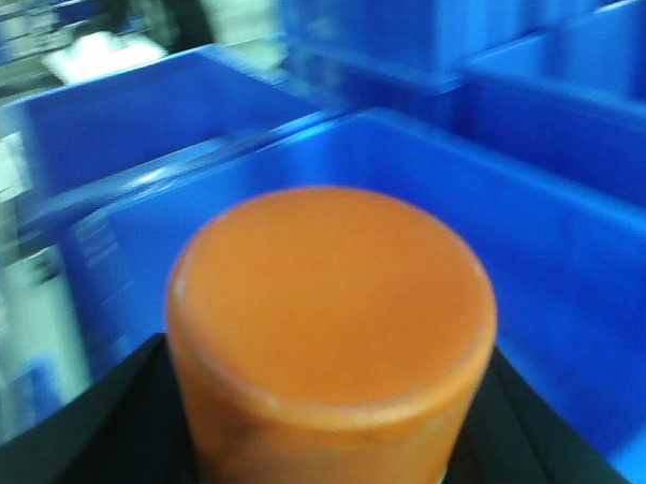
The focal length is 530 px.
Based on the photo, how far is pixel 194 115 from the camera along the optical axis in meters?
0.929

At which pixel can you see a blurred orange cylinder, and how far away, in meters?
(328,303), 0.077 meters

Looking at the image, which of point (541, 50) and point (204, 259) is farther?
point (541, 50)

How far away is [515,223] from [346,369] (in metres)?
0.412

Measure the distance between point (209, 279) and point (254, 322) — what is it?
0.44 inches

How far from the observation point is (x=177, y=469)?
8.4cm

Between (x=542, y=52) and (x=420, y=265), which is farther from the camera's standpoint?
(x=542, y=52)

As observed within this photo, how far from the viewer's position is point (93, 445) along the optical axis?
7.3cm

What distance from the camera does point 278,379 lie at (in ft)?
0.224

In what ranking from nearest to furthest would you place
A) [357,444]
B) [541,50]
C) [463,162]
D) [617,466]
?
[357,444], [617,466], [463,162], [541,50]

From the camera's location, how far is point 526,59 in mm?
681

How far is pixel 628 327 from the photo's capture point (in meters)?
0.393

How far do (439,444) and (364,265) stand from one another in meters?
0.027

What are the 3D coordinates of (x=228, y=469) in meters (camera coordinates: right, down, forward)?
(-0.014, 0.034, 0.081)

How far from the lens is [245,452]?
7.5 cm

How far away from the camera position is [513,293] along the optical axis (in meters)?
0.477

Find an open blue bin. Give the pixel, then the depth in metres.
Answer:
(559, 260), 0.423 metres

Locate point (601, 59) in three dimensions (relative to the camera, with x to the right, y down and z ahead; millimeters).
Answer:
(401, -264, 769)

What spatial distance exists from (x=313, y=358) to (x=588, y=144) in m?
0.553
